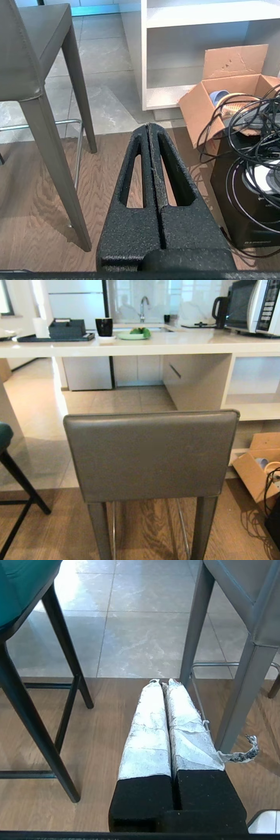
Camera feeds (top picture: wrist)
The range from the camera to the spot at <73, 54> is 0.76m.
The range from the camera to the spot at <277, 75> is 1.05m.
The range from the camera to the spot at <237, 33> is 1.28m.
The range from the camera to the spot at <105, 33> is 2.07m.
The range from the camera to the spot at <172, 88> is 1.20m.
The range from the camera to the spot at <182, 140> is 1.09m.
